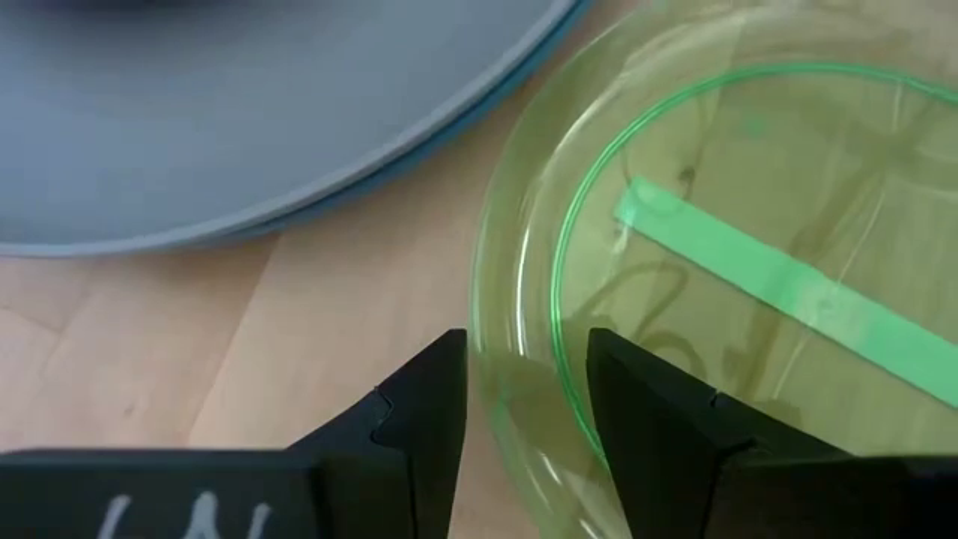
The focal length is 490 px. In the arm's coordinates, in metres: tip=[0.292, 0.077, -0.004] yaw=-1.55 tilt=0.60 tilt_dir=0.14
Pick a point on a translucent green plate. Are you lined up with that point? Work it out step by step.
Translucent green plate: pixel (723, 202)
Spot straight below the gripper: (528, 359)
Error right in the image ≈ 0.048 m
Error up in the image ≈ 0.036 m
Image right, in the arm's axes = (cos(yaw), sin(yaw)) = (cos(-1.55), sin(-1.55)) = (0.021, -1.000)
Image up, in the arm's axes = (-sin(yaw), cos(yaw)) = (1.000, 0.021)
Move = error right · image right + error up · image up = 0.048 · (0.021, -1.000) + 0.036 · (1.000, 0.021) = (0.037, -0.047) m
Target = tip + move = (0.292, 0.077) + (0.037, -0.047) = (0.329, 0.030) m
Length of the move = √(0.037² + (-0.047)²) = 0.060 m
Lined up (within 0.02 m)? 0.060 ≥ 0.02, so no
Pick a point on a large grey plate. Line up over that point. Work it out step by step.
Large grey plate: pixel (195, 114)
Spot straight below the gripper: (528, 359)
Error right in the image ≈ -0.083 m
Error up in the image ≈ 0.063 m
Image right, in the arm's axes = (cos(yaw), sin(yaw)) = (cos(-1.55), sin(-1.55)) = (0.021, -1.000)
Image up, in the arm's axes = (-sin(yaw), cos(yaw)) = (1.000, 0.021)
Move = error right · image right + error up · image up = -0.083 · (0.021, -1.000) + 0.063 · (1.000, 0.021) = (0.061, 0.084) m
Target = tip + move = (0.292, 0.077) + (0.061, 0.084) = (0.353, 0.161) m
Length of the move = √(0.061² + 0.084²) = 0.104 m
Lined up before the move (within 0.02 m)? 0.104 ≥ 0.02, so no
